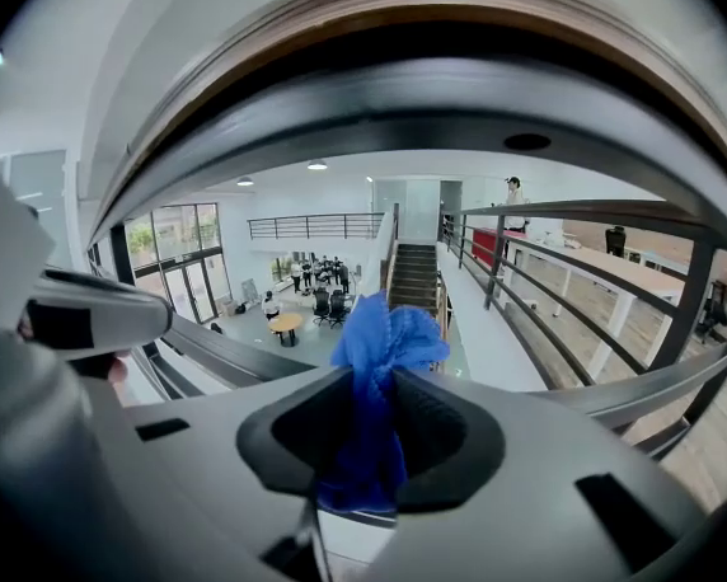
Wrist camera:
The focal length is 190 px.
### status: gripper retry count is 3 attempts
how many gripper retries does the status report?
3 attempts

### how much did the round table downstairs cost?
can't tell from the photo

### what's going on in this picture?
a gripper is holding a blue cloth near a metal railing, with stairs, desks and a lower floor with people in the background.

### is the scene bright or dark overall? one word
bright

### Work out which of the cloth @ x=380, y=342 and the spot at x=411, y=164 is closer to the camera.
the cloth @ x=380, y=342

